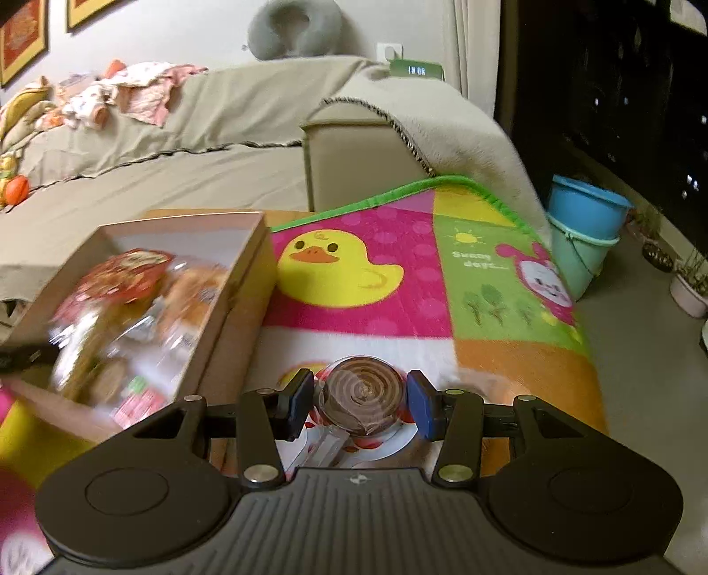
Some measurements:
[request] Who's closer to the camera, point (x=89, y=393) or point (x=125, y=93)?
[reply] Looks like point (x=89, y=393).
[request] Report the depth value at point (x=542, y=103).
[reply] Close to 57.6 centimeters.
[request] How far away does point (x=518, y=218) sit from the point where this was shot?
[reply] Roughly 37.4 centimeters.
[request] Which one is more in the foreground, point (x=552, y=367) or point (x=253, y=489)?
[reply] Point (x=253, y=489) is closest.
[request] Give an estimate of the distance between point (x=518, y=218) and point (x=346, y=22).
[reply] Best guess: 97.7 centimeters.
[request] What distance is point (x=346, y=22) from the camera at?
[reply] Point (x=346, y=22) sits about 82.5 centimeters away.
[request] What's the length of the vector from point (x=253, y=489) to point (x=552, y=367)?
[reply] Straight line: 23.7 centimeters.
